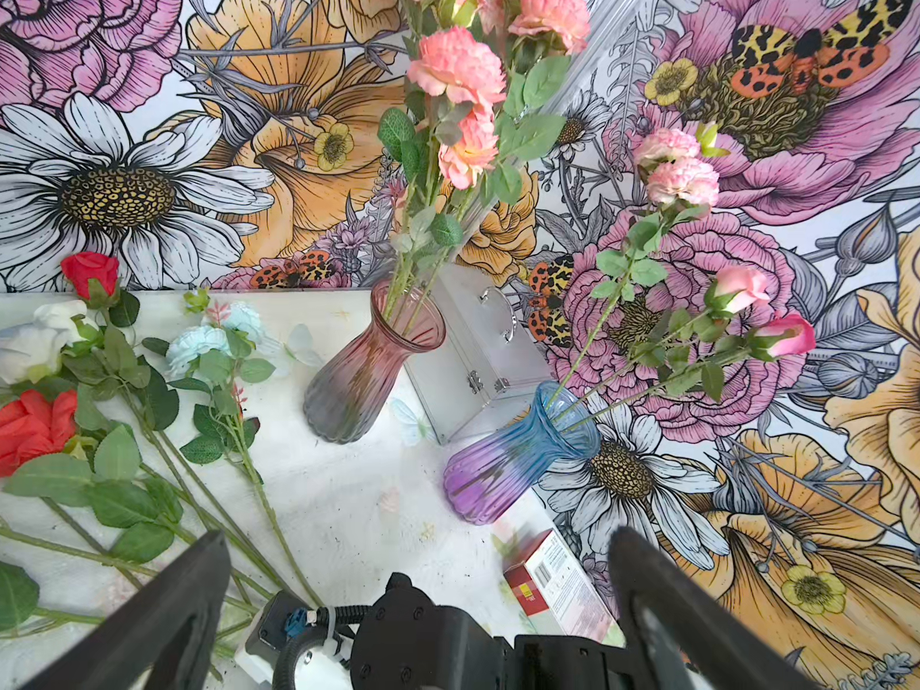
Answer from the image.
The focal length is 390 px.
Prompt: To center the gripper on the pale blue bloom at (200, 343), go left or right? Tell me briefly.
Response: Confirmed: left.

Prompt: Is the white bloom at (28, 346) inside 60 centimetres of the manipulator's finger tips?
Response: yes

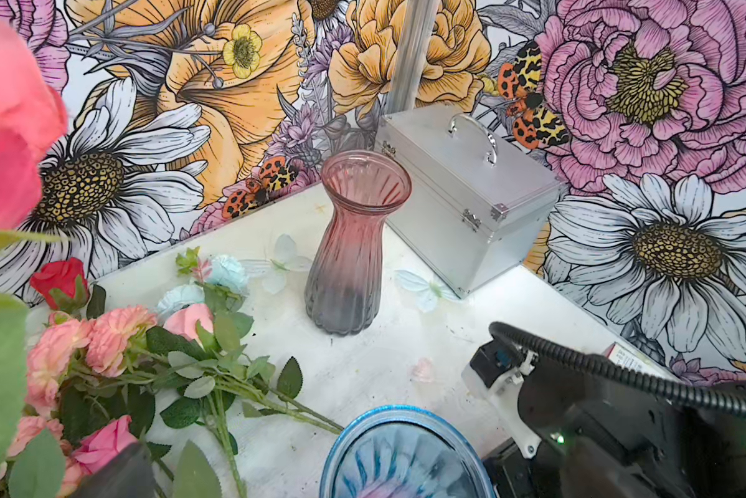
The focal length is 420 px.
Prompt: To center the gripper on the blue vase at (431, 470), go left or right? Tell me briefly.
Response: Confirmed: right.

